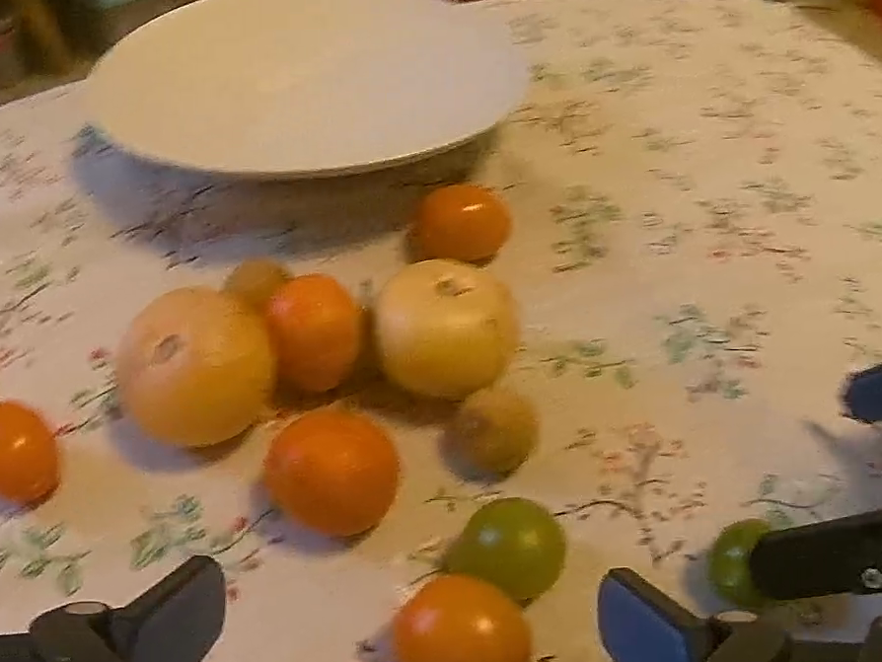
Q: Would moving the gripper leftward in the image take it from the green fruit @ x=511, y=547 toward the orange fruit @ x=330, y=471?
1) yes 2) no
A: 1
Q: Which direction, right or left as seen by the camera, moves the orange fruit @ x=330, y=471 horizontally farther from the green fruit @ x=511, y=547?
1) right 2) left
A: 2
